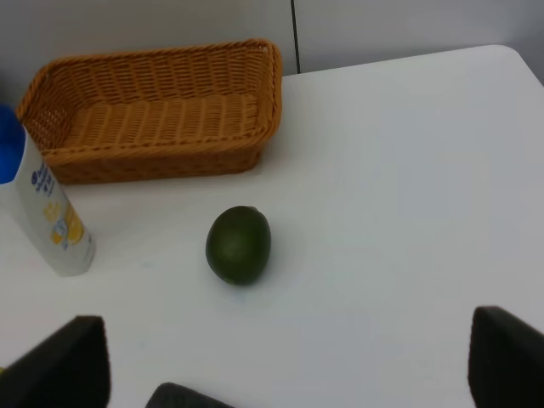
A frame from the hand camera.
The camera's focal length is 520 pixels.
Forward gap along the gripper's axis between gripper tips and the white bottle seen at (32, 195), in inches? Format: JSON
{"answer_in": 10.9}
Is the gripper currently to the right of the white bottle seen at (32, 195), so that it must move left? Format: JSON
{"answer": true}
